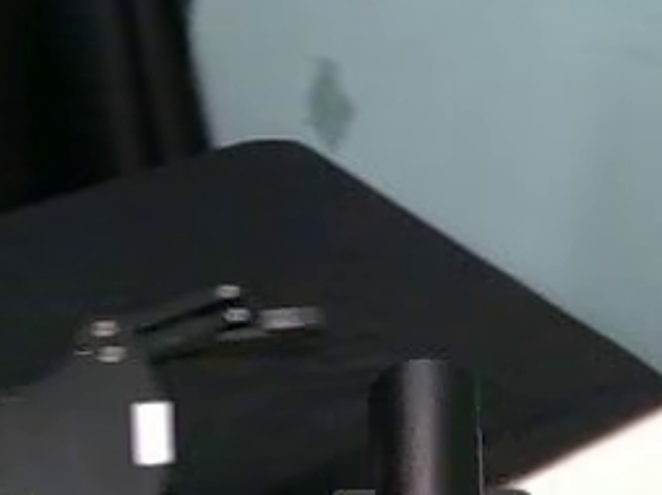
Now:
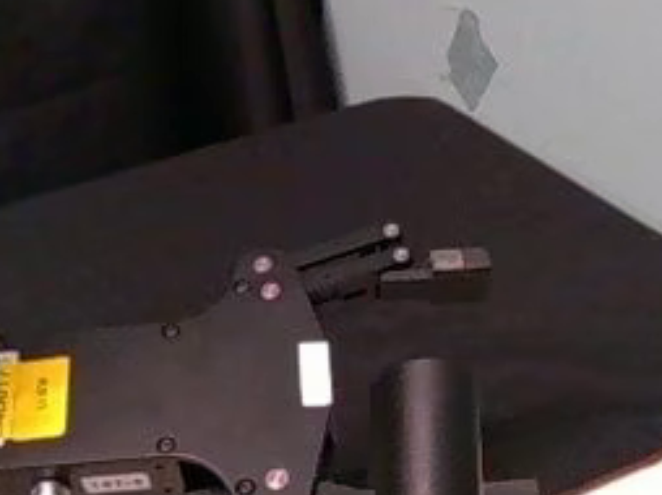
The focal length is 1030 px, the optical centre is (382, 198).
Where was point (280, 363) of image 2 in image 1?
[119, 424]
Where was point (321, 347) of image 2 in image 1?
[160, 407]
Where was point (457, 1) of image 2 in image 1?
[315, 50]
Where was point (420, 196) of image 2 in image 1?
[281, 240]
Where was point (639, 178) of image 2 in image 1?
[486, 221]
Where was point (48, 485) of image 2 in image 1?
out of view
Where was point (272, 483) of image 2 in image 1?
out of view
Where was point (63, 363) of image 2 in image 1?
out of view
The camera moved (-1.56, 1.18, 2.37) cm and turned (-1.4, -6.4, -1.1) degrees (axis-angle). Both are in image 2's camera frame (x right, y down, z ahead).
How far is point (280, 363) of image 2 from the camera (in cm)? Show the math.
In image 1: (119, 424)
Lens distortion: small
Without the rotation = (119, 424) rotated by (1.4, 6.4, 1.1) degrees = (236, 389)
Disparity in x = 236 - 280 = -44 px
Pixels from centre = 236 - 382 = -146 px
Depth = (focal length · move right - pixels from centre · move ahead) / disparity = (1030 · (-1.56) - (-146) · 2.37) / (-44) = (-1606.8 - (-346.02)) / (-44) = -1260.78 / (-44) = 28.7 cm
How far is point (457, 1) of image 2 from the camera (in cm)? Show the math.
In image 1: (315, 50)
Lens distortion: small
Without the rotation = (315, 50) rotated by (1.4, 6.4, 1.1) degrees = (433, 24)
Disparity in x = 433 - 457 = -24 px
Pixels from centre = 433 - 382 = 51 px
Depth = (focal length · move right - pixels from centre · move ahead) / disparity = (1030 · (-1.56) - 51 · 2.37) / (-24) = (-1606.8 - 120.87) / (-24) = -1727.67 / (-24) = 72.0 cm
